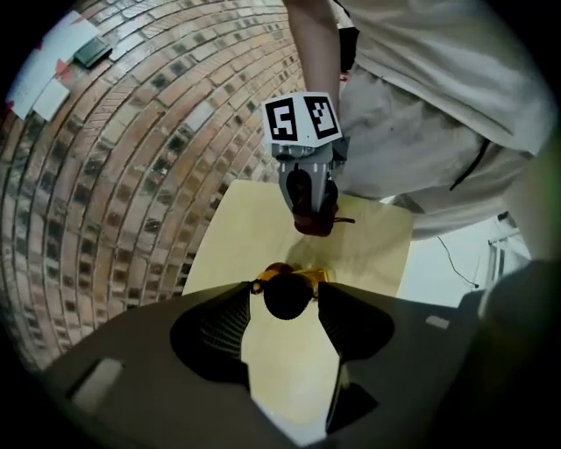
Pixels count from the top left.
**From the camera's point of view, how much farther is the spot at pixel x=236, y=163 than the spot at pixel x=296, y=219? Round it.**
approx. 31 centimetres

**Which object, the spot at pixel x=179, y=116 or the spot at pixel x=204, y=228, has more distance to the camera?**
the spot at pixel x=204, y=228

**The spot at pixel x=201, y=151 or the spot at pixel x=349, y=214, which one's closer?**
the spot at pixel x=349, y=214

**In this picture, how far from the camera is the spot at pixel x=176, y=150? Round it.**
approx. 32 centimetres

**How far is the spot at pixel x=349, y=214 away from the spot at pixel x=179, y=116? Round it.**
approx. 57 centimetres

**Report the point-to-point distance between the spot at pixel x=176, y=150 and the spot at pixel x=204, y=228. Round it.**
approx. 30 centimetres

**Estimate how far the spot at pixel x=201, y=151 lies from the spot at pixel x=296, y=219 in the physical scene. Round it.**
approx. 43 centimetres

